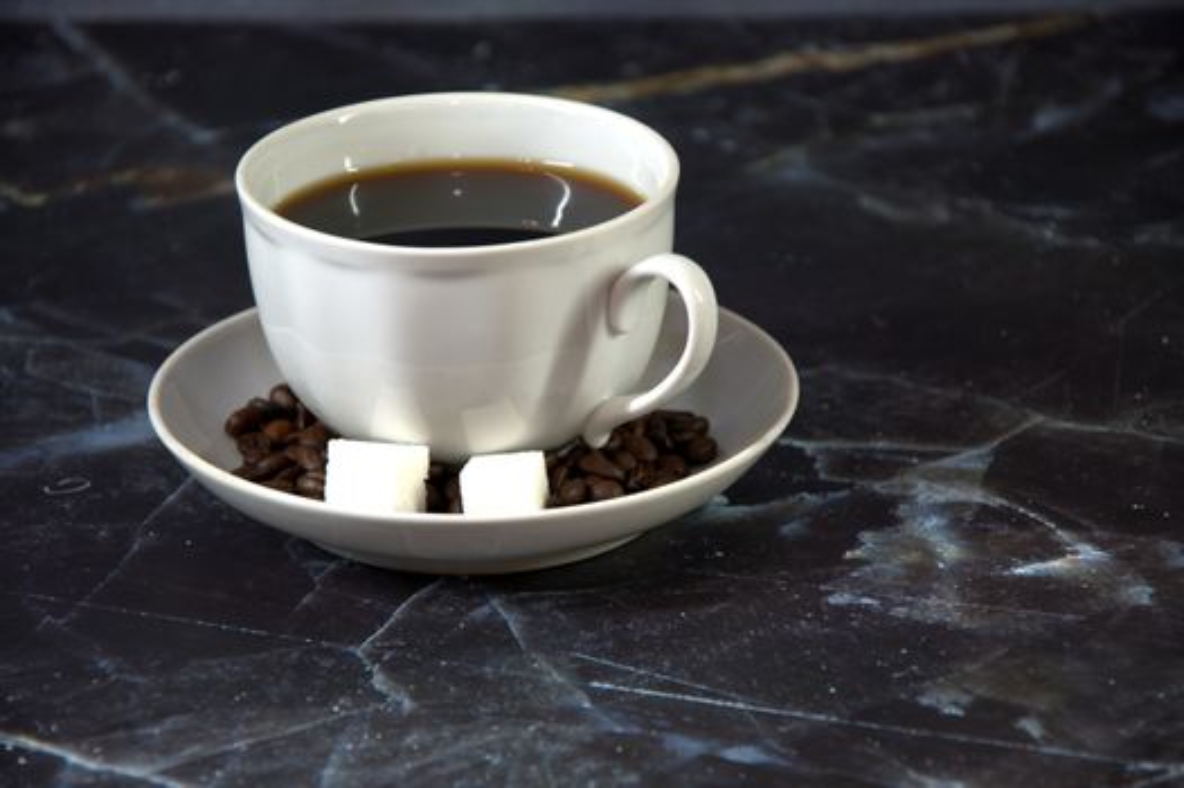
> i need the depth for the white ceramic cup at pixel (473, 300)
I'd say 71 cm.
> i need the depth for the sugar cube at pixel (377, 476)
I'd say 71 cm.
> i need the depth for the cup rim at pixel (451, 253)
I'd say 70 cm.
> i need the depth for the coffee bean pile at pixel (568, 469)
I'd say 74 cm.
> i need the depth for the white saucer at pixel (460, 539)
I'd say 69 cm.
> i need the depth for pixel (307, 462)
I'd say 74 cm.
